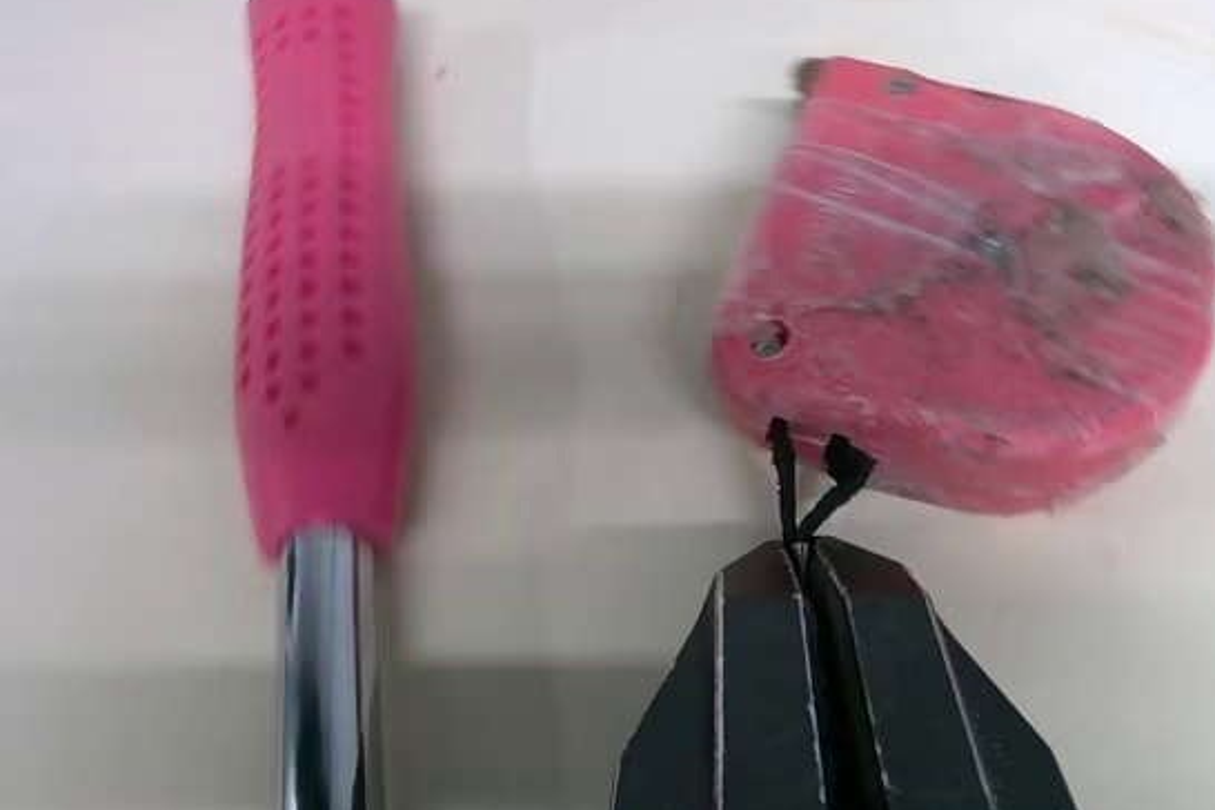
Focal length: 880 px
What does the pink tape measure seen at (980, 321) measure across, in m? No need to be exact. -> 0.05 metres
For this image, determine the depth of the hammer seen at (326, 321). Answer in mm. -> 108 millimetres
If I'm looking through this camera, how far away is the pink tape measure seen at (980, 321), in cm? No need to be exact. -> 10 centimetres
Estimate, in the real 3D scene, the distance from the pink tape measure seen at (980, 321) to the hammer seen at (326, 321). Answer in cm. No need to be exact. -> 8 centimetres
